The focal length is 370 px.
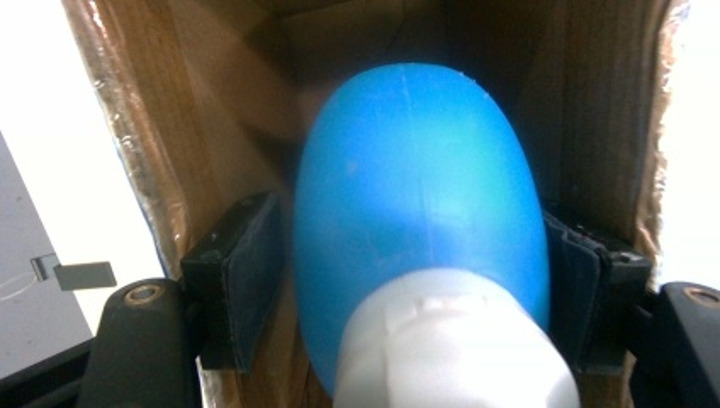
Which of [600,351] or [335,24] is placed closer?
[600,351]

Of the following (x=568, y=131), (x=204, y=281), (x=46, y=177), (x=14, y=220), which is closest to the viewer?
(x=204, y=281)

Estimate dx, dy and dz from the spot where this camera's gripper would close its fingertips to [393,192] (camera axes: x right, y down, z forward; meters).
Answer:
(-0.004, -0.010, -0.045)

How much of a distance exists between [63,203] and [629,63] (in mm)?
336

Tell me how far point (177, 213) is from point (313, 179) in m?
0.027

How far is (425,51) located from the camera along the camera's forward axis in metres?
0.212

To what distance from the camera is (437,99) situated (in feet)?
0.249

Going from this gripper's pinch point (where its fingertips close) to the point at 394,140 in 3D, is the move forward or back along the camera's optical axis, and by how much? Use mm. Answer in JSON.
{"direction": "back", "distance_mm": 42}

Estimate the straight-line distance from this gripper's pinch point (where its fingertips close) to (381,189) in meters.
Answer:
0.046

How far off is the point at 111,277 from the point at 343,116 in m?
0.292

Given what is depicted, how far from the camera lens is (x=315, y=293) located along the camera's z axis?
0.073 metres

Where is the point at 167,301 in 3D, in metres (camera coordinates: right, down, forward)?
(-0.033, 0.017, 0.063)

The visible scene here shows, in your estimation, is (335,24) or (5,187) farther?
(5,187)

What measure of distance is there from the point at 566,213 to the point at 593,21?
0.136ft

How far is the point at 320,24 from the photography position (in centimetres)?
20.9

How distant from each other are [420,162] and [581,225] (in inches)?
1.44

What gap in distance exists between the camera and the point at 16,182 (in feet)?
0.915

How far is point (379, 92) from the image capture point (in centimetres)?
7.8

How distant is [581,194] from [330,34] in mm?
175

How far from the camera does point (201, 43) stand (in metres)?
0.098

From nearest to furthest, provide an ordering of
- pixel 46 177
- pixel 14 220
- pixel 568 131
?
1. pixel 568 131
2. pixel 46 177
3. pixel 14 220

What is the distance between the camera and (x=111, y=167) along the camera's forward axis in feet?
0.843

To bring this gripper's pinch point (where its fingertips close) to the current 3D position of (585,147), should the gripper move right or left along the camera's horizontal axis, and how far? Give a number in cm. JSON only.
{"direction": "right", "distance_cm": 3.9}

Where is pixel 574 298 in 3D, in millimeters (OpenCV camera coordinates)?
(42, 18, 72)

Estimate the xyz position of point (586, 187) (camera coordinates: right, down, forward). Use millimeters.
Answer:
(47, -3, 76)

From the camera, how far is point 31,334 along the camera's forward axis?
0.317 m

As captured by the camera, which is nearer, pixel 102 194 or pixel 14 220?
pixel 102 194
